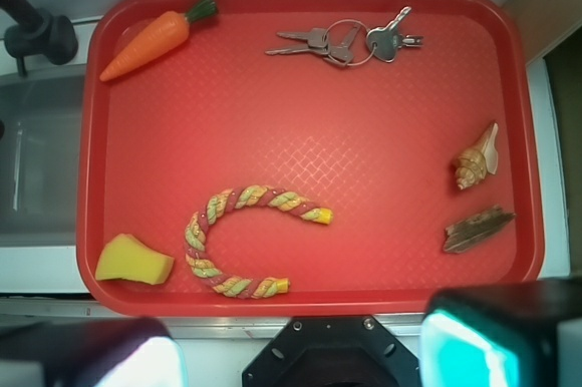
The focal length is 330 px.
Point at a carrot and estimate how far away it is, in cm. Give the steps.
Position in the image: (151, 42)
Edges: (100, 75), (215, 2)
Span in the image = sqrt((215 - 100)^2 + (75 - 2)^2) = 136 px
Actual span ≈ 12.9 cm
Distance = focal length * actual span / span in the image = 330 * 12.9 / 136 = 31.3 cm
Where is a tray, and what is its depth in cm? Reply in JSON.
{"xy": [400, 126], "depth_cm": 30.8}
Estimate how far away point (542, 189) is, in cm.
31.9
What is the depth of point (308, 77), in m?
0.31
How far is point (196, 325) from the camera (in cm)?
30.0
